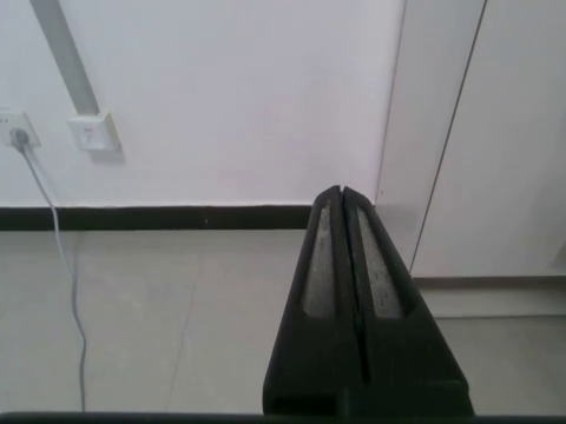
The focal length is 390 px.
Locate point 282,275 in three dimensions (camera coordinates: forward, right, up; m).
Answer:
(0.698, -0.002, -0.114)

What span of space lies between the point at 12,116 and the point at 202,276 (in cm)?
39.6

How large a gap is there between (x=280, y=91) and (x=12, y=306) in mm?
579

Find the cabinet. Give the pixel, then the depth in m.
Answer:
(525, 118), 0.379 m

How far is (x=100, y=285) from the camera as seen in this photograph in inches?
27.35

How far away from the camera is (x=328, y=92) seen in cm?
60.1

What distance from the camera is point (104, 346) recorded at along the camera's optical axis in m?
0.619

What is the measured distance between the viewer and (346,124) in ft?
2.080

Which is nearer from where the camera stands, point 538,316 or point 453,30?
point 453,30

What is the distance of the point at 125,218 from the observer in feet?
2.463

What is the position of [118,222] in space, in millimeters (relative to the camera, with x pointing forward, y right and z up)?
(756, -317, -19)

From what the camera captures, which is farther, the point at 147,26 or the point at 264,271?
the point at 264,271

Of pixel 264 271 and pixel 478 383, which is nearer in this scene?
pixel 478 383

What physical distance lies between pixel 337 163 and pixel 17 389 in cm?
61.0

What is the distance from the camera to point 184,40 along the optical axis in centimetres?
55.8

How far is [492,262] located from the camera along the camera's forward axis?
0.530 m

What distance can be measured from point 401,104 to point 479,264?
258mm

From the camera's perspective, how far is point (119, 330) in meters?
0.638
